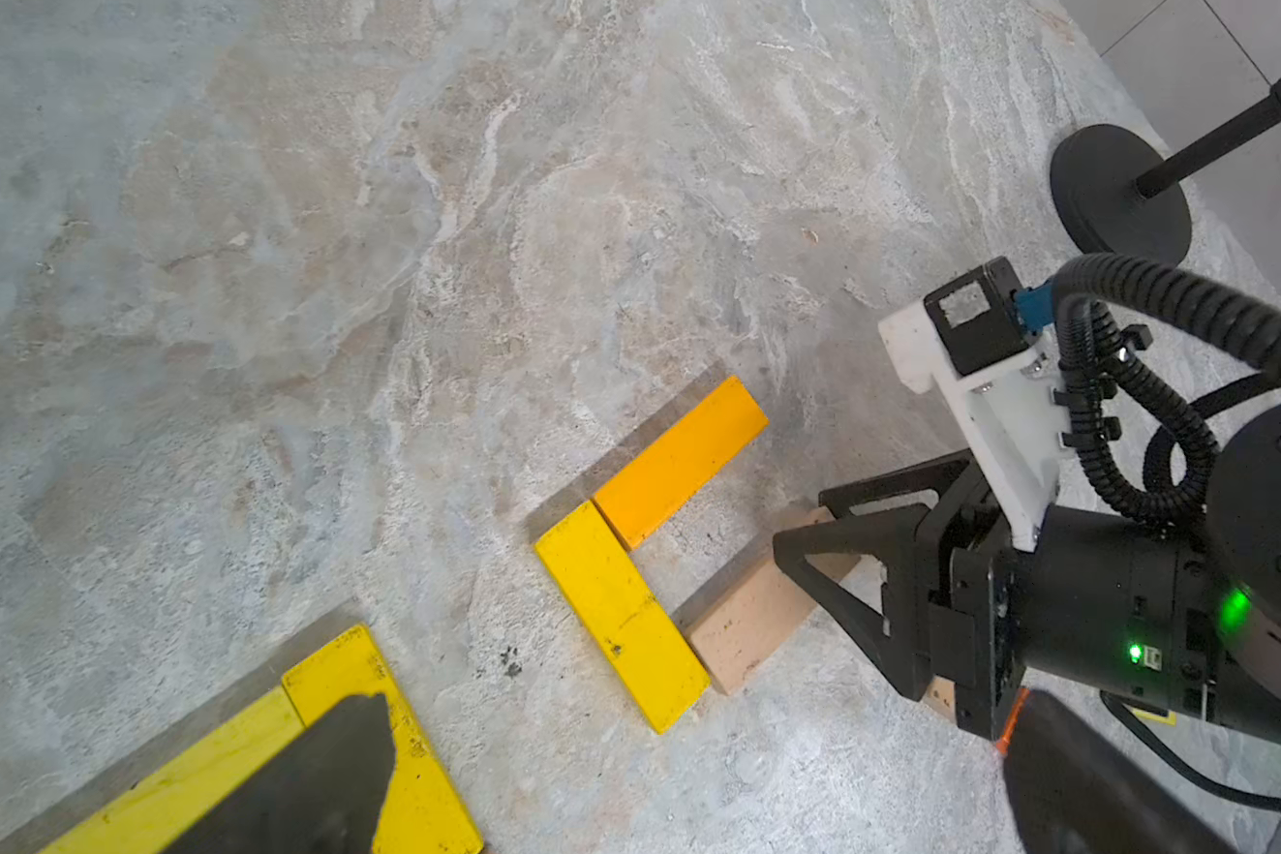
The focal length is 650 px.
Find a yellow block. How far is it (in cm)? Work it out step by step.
Position in the image: (586, 561)
Edge pixels: (561, 522), (686, 710)
Apparent span = √((686 - 561)² + (710 - 522)²) = 226 px
Actual span ≈ 8.9 cm
Distance from the camera = focal length · actual span / apparent span = 650 · 8.9 / 226 = 25.6 cm
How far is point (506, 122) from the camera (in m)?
0.337
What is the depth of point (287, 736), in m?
0.224
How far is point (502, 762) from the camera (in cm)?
25.3
